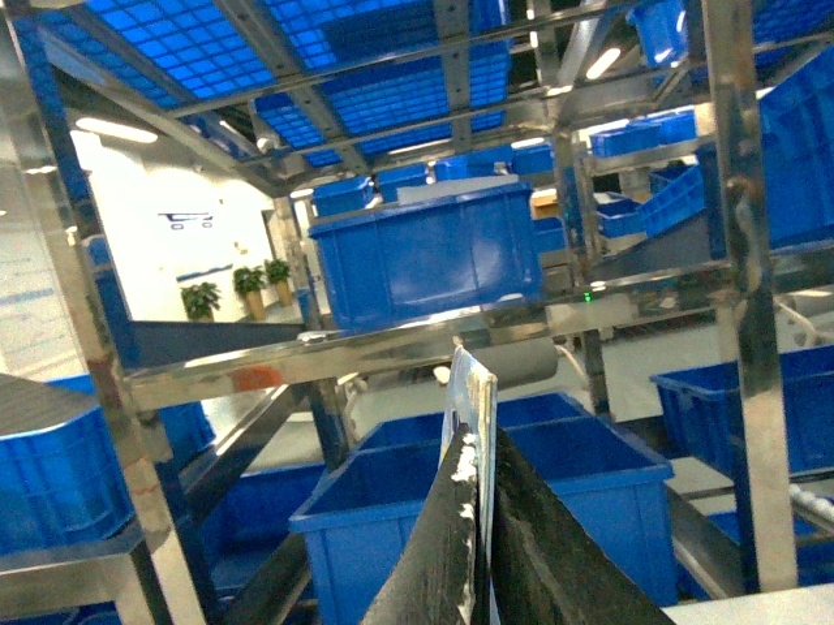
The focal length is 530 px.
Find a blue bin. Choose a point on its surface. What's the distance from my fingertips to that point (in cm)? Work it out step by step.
Where the fingertips would meet: pixel (478, 442), depth ~ 10.0 cm
Blue bin: pixel (407, 261), depth ~ 81.0 cm
Forward = object depth - fingertip depth = 81.0 - 10.0 = 71.0 cm
Right of the fingertips ~ -4.8 cm
Down from the fingertips ~ -11.9 cm
Distance = sqrt(forward**2 + right**2 + down**2) = sqrt(71.0**2 + (-4.8)**2 + (-11.9)**2) = 72.2 cm
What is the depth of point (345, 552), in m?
0.664
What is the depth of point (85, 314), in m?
0.544
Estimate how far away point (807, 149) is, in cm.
53.4
